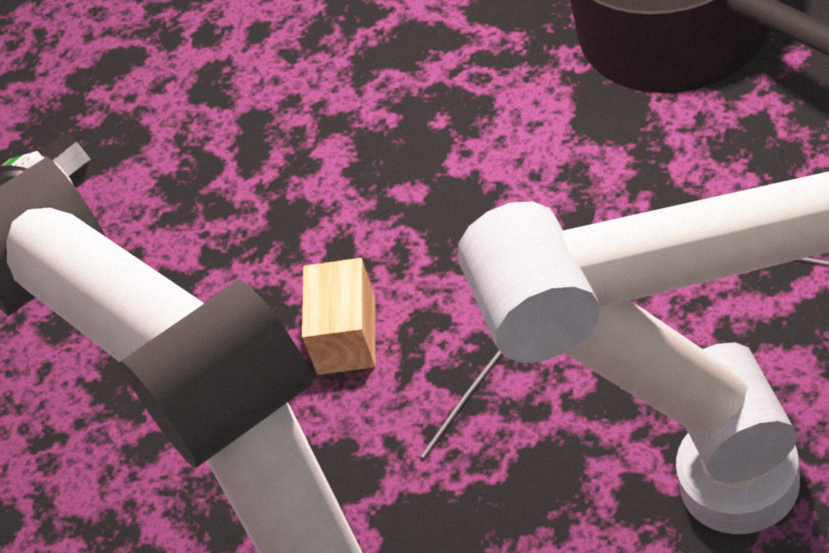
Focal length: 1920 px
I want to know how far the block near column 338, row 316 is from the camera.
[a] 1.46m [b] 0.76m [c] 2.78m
a
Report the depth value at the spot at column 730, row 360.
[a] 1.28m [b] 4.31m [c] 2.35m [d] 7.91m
a
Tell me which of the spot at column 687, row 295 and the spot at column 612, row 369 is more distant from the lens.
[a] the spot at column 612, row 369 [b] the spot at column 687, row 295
b
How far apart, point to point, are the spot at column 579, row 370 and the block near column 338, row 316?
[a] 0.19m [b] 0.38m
a
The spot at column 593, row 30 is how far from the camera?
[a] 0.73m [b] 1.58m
b
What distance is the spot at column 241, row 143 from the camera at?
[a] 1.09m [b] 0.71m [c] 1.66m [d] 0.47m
c
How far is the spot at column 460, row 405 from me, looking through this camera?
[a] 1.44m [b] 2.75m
a
